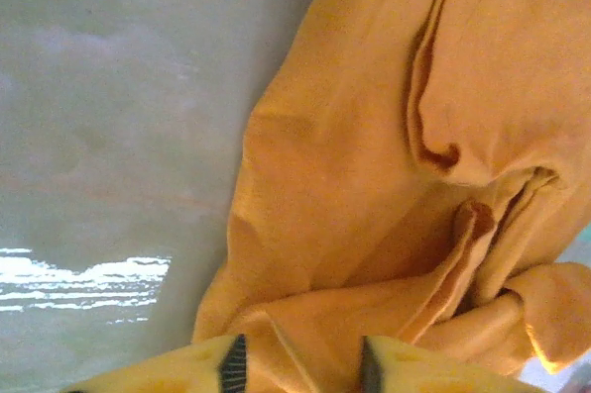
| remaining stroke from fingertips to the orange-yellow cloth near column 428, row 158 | 5 centimeters |
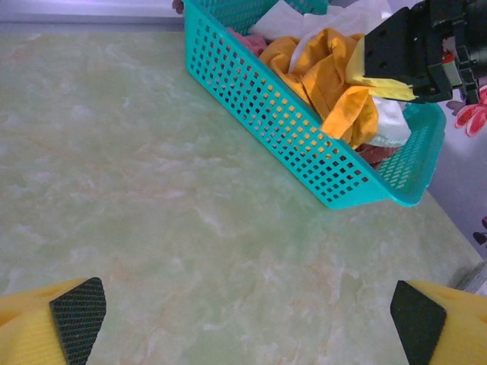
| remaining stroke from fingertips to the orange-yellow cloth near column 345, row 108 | 20 centimeters |
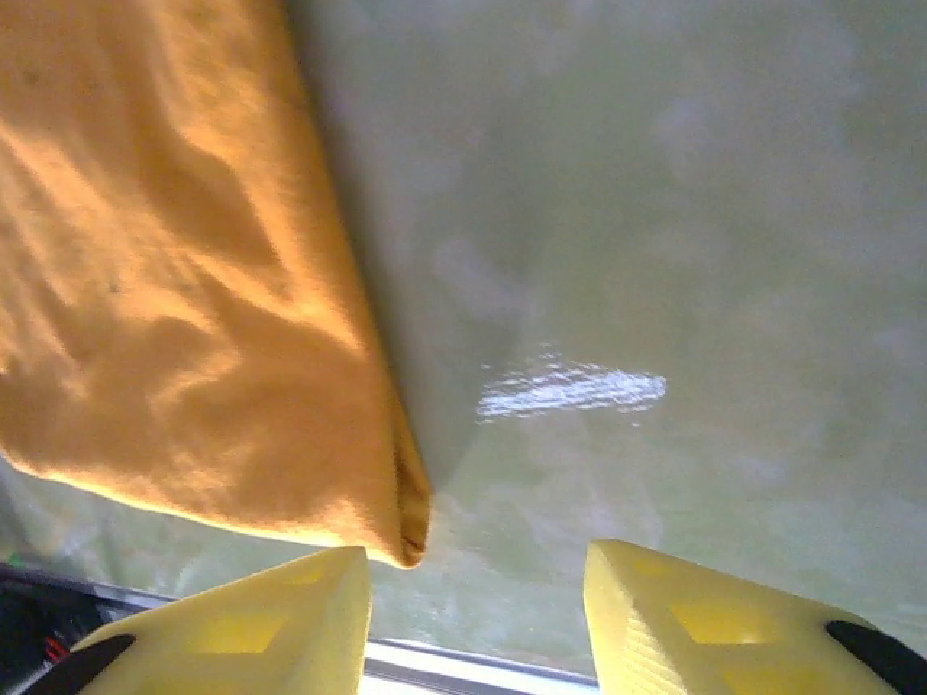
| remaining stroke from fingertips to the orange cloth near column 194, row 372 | 8 centimeters |
